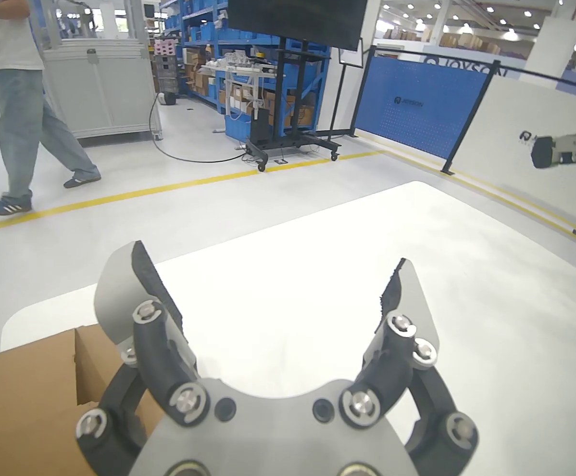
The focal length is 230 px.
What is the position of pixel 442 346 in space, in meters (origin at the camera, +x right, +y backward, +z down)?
(0.210, -0.306, 0.147)

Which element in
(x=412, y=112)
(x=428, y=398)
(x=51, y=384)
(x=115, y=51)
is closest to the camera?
(x=428, y=398)

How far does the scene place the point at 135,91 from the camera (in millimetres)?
2314

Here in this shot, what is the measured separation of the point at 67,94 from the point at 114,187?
126.0 cm

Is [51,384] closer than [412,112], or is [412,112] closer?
[51,384]

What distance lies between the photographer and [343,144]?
3.334 m

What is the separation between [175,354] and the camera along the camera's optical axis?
68 mm

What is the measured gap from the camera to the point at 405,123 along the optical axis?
10.103 feet

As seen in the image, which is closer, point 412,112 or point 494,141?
point 494,141

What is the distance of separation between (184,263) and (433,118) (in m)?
3.434

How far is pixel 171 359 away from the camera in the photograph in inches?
2.59

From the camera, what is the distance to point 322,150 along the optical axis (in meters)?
2.964

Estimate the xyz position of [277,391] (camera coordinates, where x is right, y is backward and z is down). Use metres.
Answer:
(-0.010, -0.229, 0.159)

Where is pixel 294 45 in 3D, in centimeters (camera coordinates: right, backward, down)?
(6.0, -223.7, -187.3)

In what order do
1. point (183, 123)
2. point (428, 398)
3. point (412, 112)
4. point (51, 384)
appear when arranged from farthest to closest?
point (183, 123) > point (412, 112) > point (51, 384) > point (428, 398)

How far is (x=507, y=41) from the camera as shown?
3.480 meters

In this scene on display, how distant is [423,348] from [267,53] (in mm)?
3456

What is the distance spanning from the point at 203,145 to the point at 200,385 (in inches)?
116.04

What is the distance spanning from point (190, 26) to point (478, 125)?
208.41 inches

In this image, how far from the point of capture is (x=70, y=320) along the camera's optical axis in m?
0.242

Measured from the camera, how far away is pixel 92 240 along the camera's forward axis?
118.9cm

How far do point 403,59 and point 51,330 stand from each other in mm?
3910

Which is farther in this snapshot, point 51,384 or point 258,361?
point 258,361
